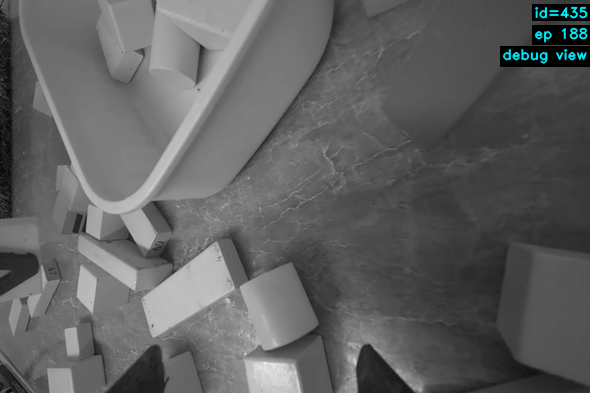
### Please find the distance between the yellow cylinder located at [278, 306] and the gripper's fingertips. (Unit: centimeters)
Approximately 3 cm.

